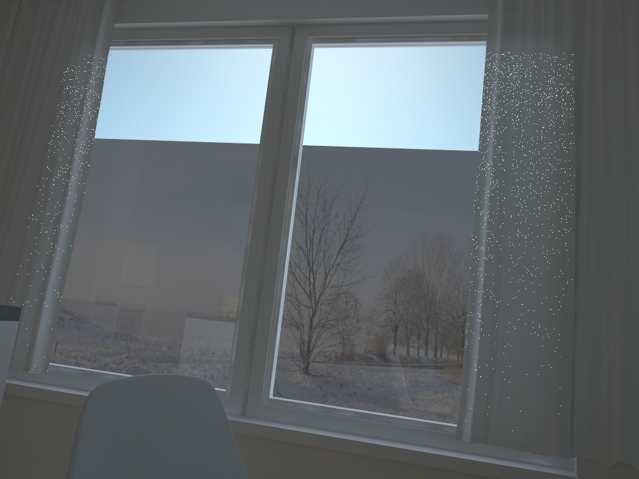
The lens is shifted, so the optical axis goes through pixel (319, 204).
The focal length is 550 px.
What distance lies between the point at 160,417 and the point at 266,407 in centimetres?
169

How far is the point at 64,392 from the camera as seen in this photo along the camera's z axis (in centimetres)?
257

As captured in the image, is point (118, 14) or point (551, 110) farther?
point (118, 14)

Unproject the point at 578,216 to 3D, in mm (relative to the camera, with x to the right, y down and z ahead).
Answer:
(1041, 48, 2216)

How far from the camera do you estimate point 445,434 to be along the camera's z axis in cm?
226

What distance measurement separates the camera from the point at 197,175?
282 centimetres

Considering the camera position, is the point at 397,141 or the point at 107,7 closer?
the point at 397,141

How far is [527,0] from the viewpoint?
2.45 metres

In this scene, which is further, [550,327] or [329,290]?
[329,290]

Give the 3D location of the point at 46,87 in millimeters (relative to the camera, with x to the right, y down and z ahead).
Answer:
(-1465, -632, 2963)

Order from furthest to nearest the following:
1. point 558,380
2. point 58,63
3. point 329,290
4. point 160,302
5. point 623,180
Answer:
1. point 58,63
2. point 160,302
3. point 329,290
4. point 623,180
5. point 558,380

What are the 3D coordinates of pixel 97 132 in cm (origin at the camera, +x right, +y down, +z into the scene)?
(-122, -39, 302)

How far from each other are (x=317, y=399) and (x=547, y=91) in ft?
5.44

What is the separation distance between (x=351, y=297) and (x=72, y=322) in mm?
1435

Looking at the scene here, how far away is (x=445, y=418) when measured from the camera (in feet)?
7.56

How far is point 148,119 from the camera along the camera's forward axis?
2.96m

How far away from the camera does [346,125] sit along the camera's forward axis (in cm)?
269

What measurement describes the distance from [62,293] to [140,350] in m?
0.48

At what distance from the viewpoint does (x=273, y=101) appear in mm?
2775

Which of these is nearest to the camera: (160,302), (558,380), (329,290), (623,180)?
(558,380)

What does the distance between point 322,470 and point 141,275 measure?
1268 mm

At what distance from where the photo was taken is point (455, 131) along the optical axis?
2.56 meters

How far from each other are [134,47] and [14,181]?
96cm
